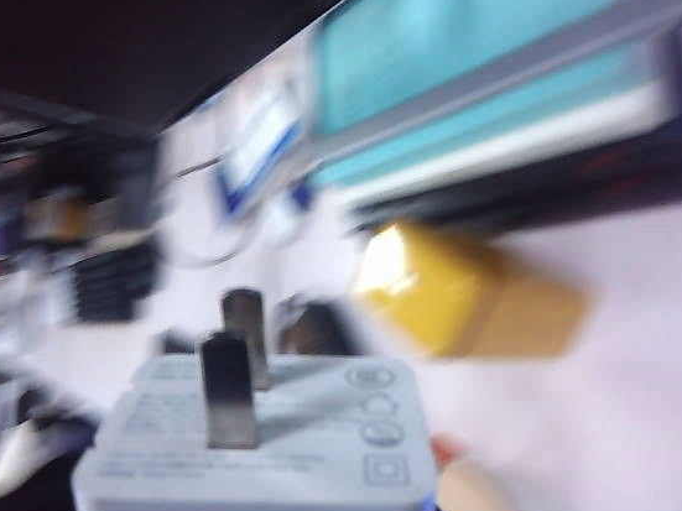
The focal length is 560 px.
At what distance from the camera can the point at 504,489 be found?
425 mm

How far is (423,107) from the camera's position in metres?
0.389

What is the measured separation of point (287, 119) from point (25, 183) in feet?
3.074

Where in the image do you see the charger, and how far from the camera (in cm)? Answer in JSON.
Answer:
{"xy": [264, 472], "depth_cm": 7.3}

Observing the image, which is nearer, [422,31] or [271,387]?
[271,387]

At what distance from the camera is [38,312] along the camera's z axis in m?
1.592

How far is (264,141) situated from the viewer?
0.700m

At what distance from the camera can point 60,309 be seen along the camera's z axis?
4.681ft

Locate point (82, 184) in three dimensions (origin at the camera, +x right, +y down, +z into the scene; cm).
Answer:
(-57.7, -15.7, 125.6)

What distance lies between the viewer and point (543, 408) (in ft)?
1.337

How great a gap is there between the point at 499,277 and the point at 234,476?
263mm

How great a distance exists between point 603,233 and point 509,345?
0.111 metres

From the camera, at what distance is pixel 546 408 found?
0.406 m

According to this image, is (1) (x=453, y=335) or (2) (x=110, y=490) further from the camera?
(1) (x=453, y=335)

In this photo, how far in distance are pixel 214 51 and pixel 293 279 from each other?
333 millimetres

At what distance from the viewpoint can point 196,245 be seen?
0.878 m

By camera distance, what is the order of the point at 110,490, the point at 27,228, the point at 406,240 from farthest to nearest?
the point at 27,228 → the point at 406,240 → the point at 110,490

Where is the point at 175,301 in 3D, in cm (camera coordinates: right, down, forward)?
(-27.4, 7.6, 92.4)
